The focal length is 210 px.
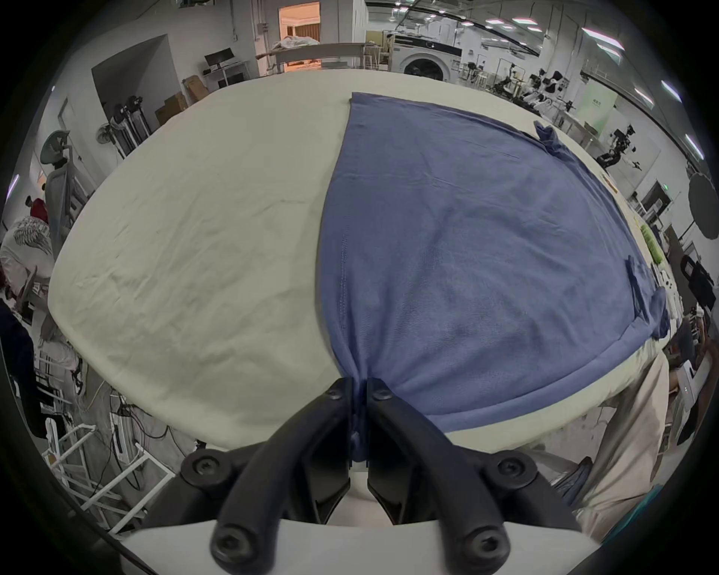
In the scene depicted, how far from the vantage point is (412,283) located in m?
0.17

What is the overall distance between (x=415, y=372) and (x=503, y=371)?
9.1cm

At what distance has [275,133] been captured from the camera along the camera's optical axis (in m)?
0.23

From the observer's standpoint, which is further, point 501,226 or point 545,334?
point 501,226

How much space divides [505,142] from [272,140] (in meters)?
0.39

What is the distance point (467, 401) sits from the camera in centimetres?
15.1

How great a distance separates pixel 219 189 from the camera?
0.17 m

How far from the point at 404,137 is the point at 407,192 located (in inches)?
4.38

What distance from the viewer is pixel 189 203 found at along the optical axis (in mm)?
161

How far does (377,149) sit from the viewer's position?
0.741ft

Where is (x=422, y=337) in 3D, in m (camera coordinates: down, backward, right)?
(0.040, -0.161, 0.050)

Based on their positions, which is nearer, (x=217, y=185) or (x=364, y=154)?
(x=217, y=185)

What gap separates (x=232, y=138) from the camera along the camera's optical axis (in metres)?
0.23

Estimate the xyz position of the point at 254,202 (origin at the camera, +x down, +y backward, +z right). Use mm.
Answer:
(-77, -166, -95)

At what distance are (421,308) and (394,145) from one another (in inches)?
8.33

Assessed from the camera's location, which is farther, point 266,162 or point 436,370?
point 266,162

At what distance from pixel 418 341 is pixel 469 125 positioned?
383 mm

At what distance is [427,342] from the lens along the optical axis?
0.16m

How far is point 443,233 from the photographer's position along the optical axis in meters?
0.20

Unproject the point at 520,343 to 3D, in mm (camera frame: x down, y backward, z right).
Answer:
(55, -167, 159)

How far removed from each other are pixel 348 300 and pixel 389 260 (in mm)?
50
